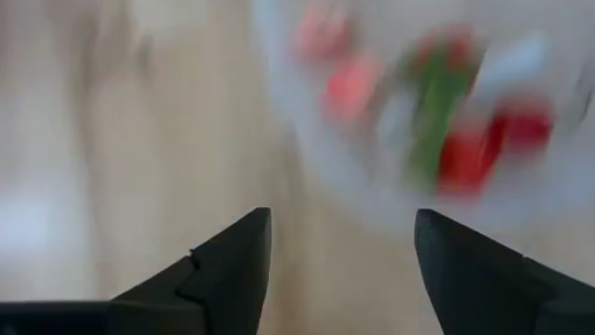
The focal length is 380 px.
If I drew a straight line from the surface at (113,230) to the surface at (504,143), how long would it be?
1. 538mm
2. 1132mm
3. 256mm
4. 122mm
3
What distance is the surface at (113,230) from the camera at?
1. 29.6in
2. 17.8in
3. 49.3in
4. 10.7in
4
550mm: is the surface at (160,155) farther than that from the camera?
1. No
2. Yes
1
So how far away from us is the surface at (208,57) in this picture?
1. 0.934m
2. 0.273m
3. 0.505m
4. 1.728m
2
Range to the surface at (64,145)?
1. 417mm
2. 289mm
2
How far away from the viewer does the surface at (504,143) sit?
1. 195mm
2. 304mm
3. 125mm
1
